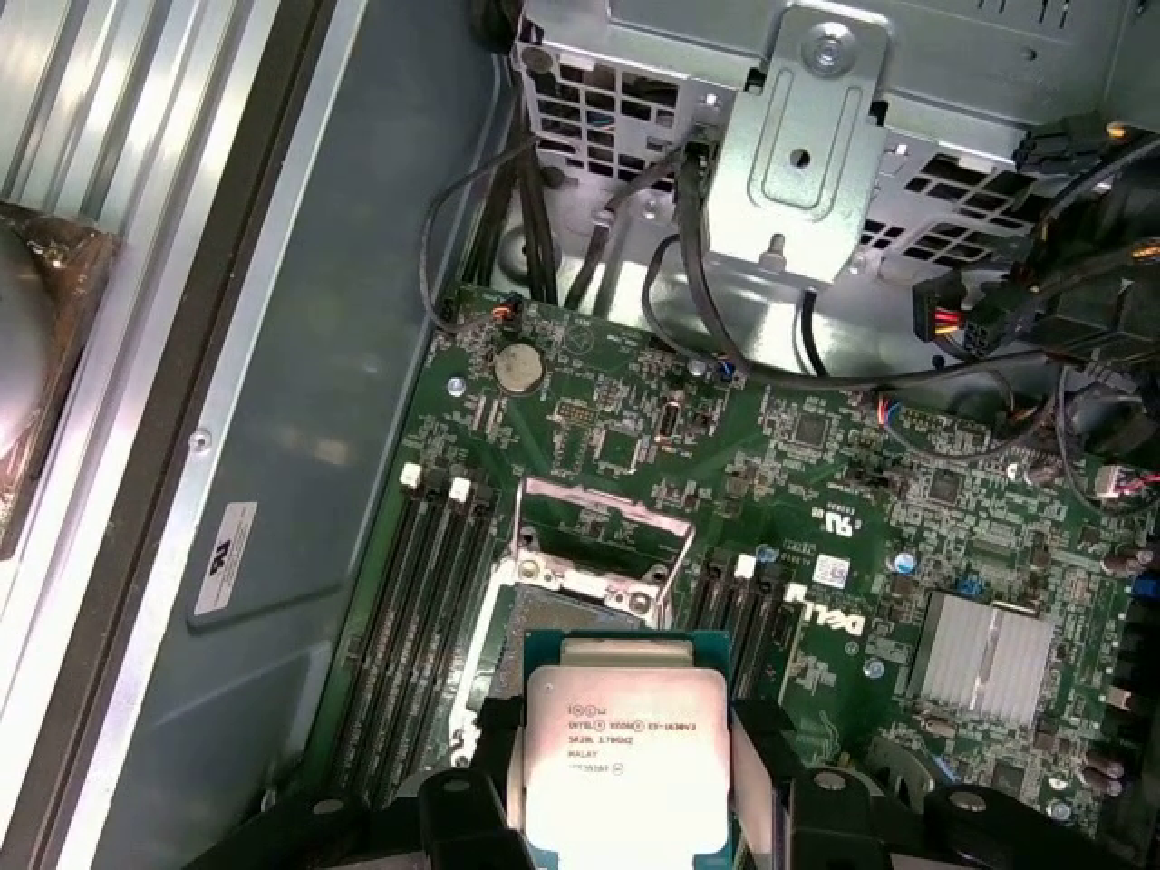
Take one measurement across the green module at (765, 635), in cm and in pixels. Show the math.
True size ≈ 30.1 cm
Edges: (374, 530), (1100, 726)
Size in pixels = √((1100 - 374)² + (726 - 530)²) = 752 px
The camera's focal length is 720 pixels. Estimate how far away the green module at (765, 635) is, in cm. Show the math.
Distance from the camera = focal length · true size / size in pixels = 720 · 30.1 / 752 = 28.8 cm
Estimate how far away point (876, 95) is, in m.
0.222
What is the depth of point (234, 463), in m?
0.180
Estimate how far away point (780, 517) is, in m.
0.292
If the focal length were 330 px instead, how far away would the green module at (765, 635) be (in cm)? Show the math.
Distance from the camera = focal length · true size / size in pixels = 330 · 30.1 / 752 = 13.2 cm
